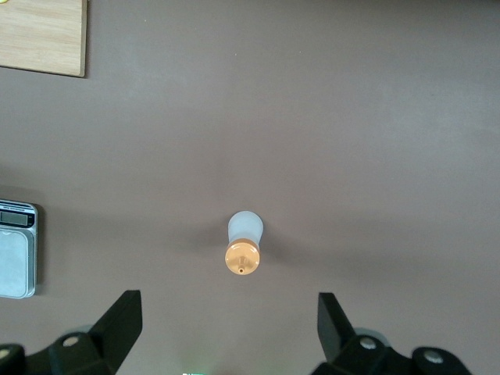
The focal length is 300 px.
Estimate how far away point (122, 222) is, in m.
0.618
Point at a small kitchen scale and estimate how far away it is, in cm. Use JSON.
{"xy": [18, 215], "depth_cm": 59.6}
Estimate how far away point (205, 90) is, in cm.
56.9
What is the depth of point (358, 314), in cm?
65.0
